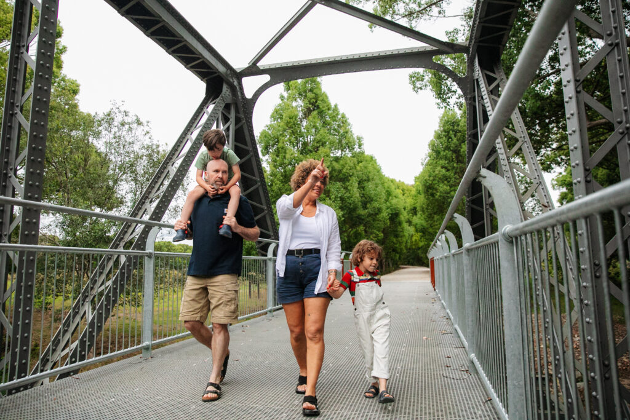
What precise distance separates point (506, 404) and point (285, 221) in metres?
1.64

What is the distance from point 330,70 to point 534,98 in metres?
4.45

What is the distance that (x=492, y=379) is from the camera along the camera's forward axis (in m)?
2.53

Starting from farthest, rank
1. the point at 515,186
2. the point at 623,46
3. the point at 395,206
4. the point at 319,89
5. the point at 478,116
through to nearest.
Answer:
the point at 395,206
the point at 319,89
the point at 478,116
the point at 515,186
the point at 623,46

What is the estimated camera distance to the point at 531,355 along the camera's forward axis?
1.67 metres

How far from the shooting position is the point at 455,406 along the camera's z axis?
8.48 ft

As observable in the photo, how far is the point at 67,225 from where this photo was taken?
9.77 m

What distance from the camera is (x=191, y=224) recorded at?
3.19 meters

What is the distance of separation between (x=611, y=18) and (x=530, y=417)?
2.31 meters

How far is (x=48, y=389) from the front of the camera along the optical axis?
297cm

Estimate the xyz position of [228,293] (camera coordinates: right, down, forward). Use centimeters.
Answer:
(-62, 60, 305)

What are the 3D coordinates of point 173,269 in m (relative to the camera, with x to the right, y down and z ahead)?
(-1.57, 0.67, 4.73)

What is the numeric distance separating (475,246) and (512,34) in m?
8.03

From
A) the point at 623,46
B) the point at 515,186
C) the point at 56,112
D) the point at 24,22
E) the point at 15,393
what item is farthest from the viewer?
the point at 56,112

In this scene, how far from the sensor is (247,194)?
10.2m

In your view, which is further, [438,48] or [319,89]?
[319,89]

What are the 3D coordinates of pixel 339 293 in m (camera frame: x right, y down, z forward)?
(0.16, 0.55, 2.77)

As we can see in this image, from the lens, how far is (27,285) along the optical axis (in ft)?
10.3

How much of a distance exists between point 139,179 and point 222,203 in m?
11.6

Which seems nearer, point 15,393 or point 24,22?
point 15,393

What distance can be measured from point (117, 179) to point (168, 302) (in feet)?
32.0

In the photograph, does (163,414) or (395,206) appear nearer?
(163,414)

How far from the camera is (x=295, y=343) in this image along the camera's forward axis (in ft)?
9.46
